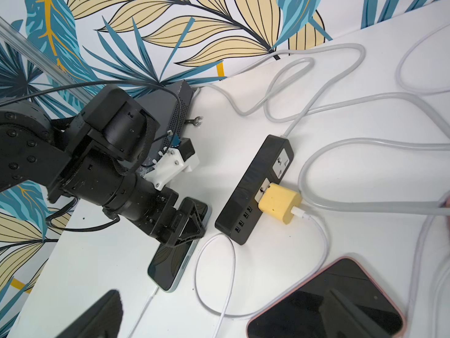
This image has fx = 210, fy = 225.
Which way is the black power strip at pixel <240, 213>, left or right of the gripper jaws?
a: left
b: right
Answer:
b
Which way in the onboard image, up or down, gets the tool pointing at the phone at pixel <286, 334>?
a: up
b: down
Answer:
b
Advance the TCP 9 cm along its approach direction: would it remain short of the black power strip?
a: Yes
b: No
Answer:
a
Would the gripper have to move left or right to meet the phone at pixel <286, 334>?
a: right
b: left
Answer:
a
